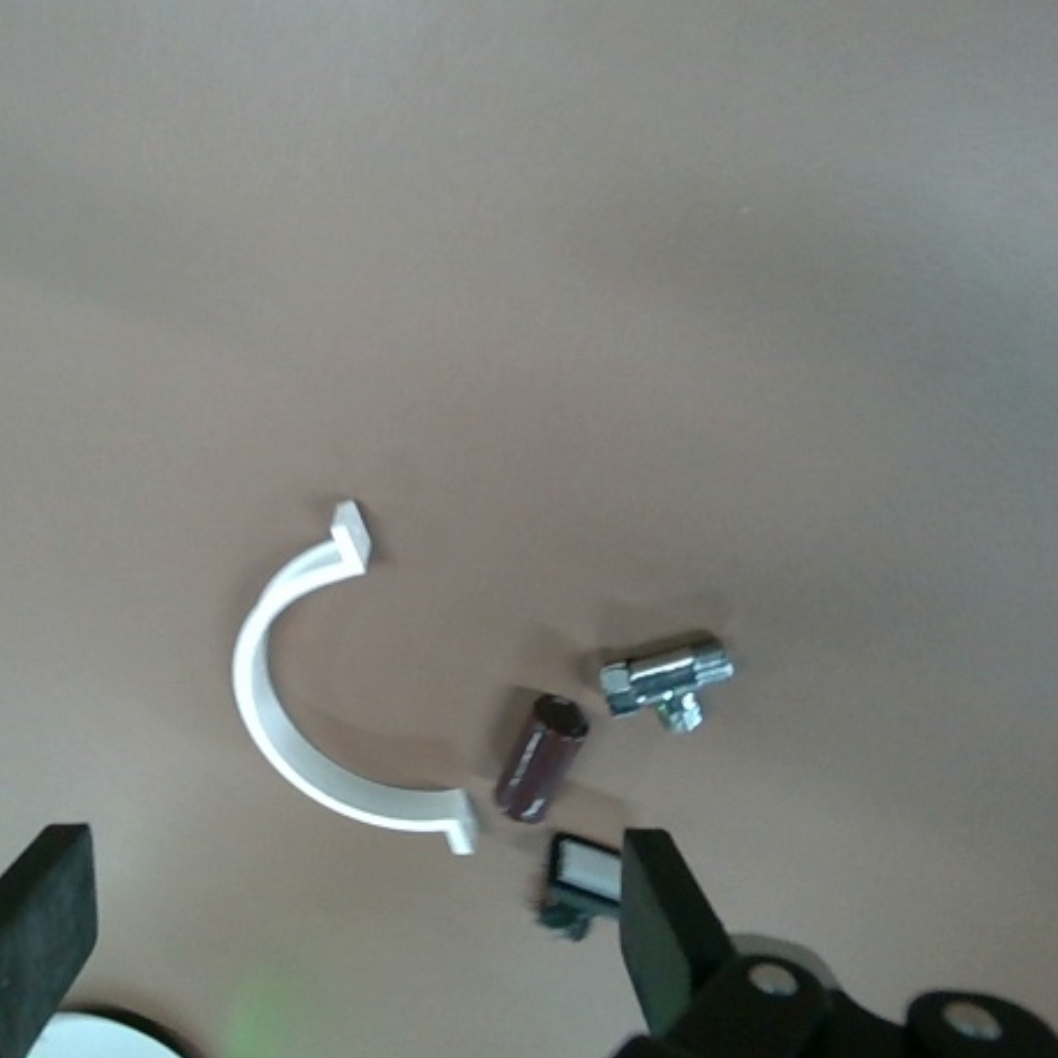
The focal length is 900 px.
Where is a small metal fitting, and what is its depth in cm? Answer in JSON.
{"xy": [666, 680], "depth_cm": 41.4}
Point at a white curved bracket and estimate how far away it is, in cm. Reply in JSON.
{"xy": [393, 807], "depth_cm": 47.6}
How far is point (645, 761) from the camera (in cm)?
45.5
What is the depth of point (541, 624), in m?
0.43
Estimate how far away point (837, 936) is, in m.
0.48
